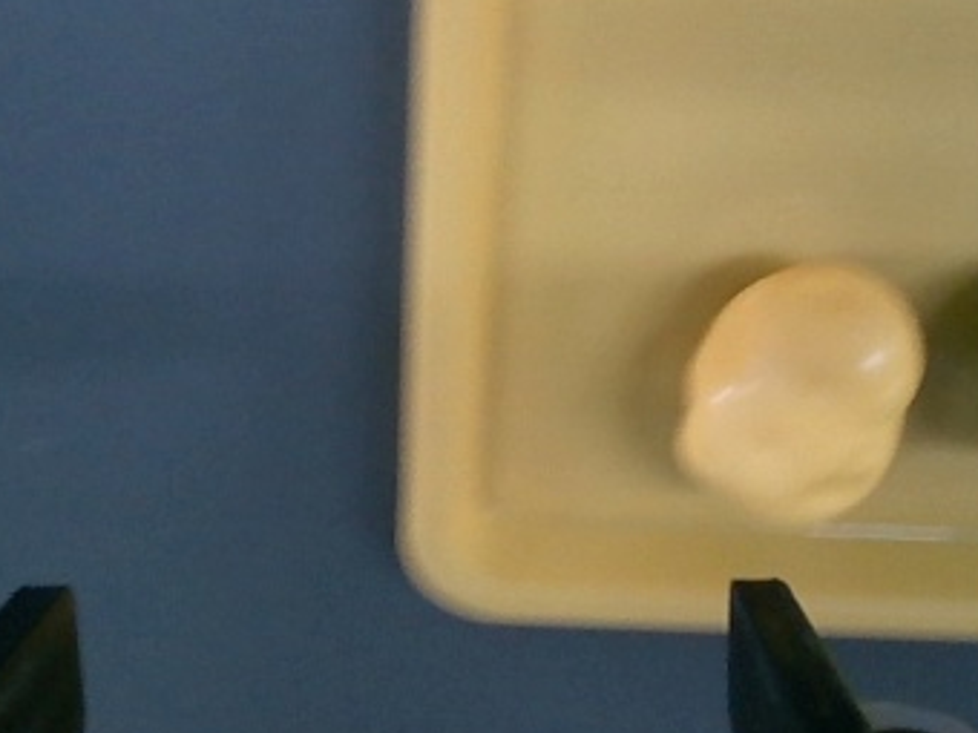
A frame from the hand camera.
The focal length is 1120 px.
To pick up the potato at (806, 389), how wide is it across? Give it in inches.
Looks like 2.7 in.
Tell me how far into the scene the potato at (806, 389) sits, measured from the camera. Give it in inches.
13.7 in.
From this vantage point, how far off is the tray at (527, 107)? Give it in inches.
Depth: 14.0 in.
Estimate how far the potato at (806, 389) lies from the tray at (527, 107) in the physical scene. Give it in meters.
I get 0.125 m.
